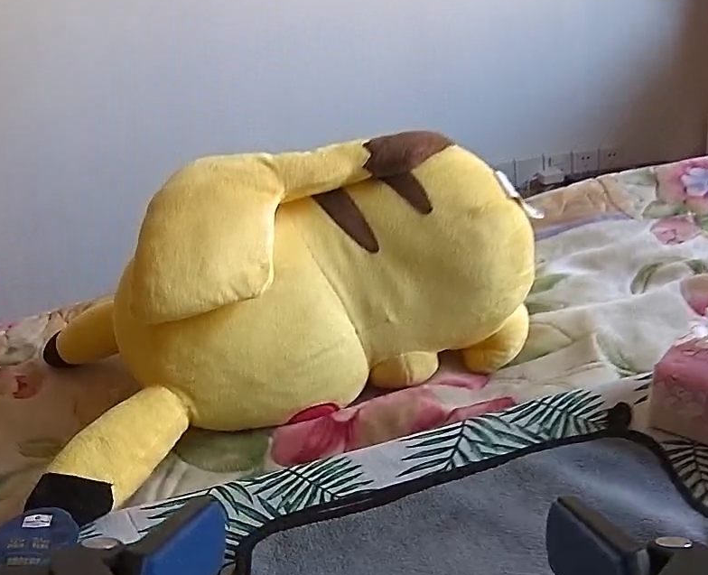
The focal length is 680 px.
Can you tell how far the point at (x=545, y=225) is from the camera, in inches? 33 inches
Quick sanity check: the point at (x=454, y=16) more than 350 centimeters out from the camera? no
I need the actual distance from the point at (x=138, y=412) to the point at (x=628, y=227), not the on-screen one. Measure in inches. 25 inches
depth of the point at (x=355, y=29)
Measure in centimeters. 145 centimeters
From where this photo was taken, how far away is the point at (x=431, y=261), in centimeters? 57 centimeters
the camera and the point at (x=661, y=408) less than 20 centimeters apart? no
